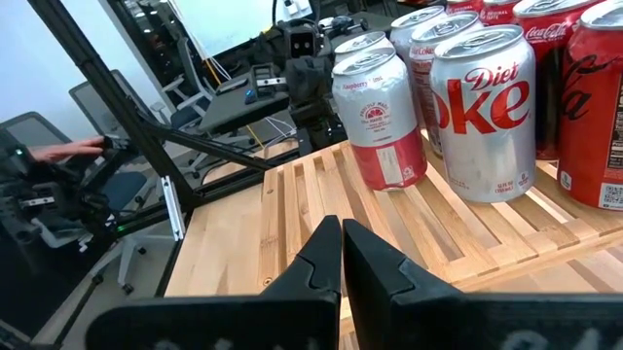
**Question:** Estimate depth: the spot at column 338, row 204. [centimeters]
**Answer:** Roughly 32.4 cm.

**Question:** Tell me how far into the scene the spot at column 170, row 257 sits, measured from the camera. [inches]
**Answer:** 25.8 in, roughly.

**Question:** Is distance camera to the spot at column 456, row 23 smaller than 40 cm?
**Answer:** yes

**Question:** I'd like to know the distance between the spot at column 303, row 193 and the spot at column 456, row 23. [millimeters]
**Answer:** Estimated: 223 mm.

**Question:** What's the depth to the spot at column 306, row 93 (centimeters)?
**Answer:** Depth: 50.7 cm.

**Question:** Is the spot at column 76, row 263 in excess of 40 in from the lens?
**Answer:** yes

